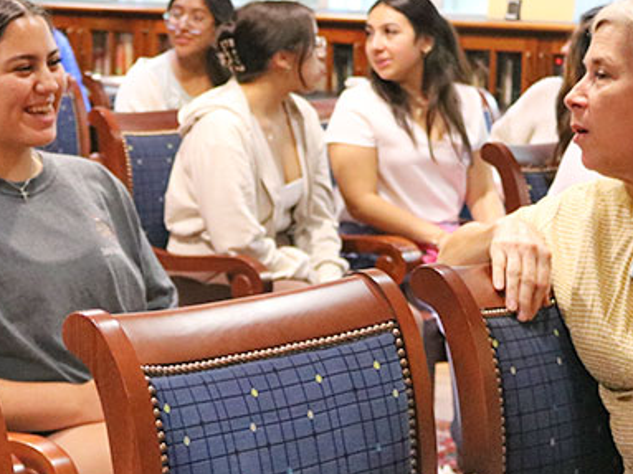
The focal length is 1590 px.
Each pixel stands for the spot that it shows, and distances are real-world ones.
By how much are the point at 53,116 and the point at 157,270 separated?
0.33 meters

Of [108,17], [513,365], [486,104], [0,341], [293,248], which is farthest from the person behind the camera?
[108,17]

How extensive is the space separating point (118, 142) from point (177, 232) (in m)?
0.28

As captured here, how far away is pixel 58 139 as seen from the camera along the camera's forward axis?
15.2ft

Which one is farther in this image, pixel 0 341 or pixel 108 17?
pixel 108 17

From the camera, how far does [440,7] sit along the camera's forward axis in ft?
25.7

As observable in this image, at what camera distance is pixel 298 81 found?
4.20 metres

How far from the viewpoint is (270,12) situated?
4.20 meters

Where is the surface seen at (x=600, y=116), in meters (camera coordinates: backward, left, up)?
(-2.07, -0.36, 0.15)

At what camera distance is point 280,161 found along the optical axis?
165 inches

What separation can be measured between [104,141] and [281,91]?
0.49 meters

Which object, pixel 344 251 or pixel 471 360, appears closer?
pixel 471 360

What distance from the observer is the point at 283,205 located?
13.6ft

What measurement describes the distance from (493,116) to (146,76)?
4.17ft

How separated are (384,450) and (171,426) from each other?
0.31 meters

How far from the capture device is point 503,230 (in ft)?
7.10

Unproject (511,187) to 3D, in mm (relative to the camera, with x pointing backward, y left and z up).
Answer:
(-4155, -500, 127)

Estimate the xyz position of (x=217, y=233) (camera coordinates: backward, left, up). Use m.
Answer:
(-3.93, 0.25, 0.01)

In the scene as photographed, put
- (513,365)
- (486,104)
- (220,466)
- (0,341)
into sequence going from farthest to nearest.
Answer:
1. (486,104)
2. (0,341)
3. (513,365)
4. (220,466)

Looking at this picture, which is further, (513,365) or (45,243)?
(45,243)

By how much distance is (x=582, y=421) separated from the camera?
209 centimetres

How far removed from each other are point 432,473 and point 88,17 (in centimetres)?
658

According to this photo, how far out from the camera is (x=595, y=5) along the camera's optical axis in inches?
274
